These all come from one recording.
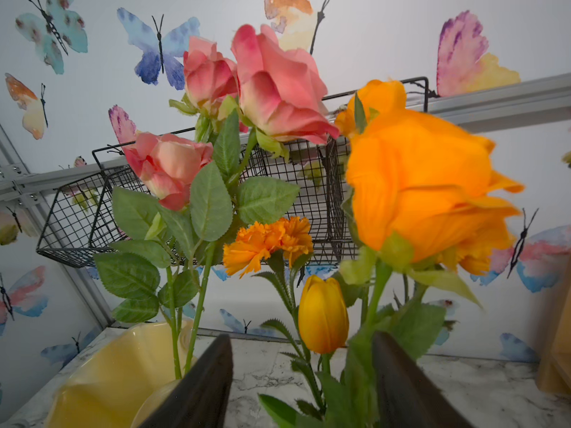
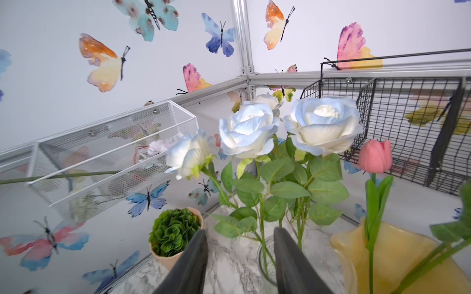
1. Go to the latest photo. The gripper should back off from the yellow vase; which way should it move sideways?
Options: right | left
left
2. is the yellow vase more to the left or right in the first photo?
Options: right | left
left
